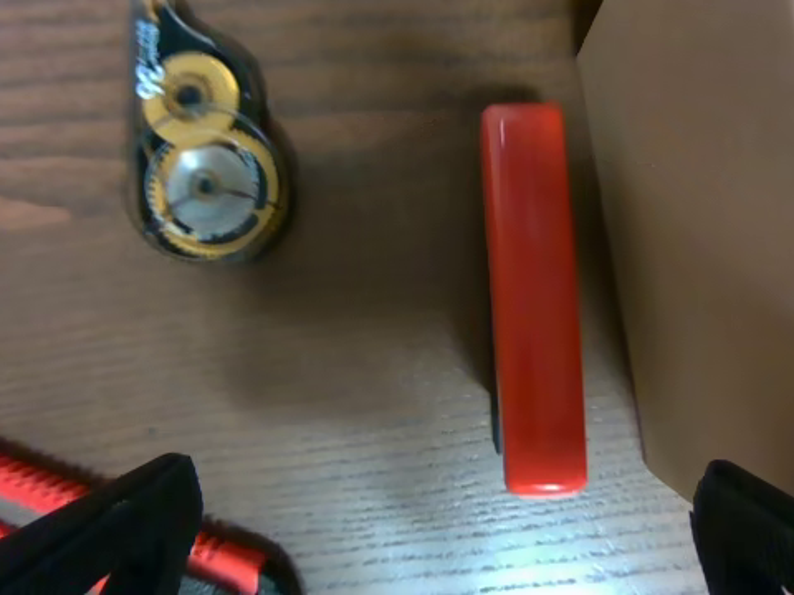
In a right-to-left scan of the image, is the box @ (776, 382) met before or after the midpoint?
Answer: Before
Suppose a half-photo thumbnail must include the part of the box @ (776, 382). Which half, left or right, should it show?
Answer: Right
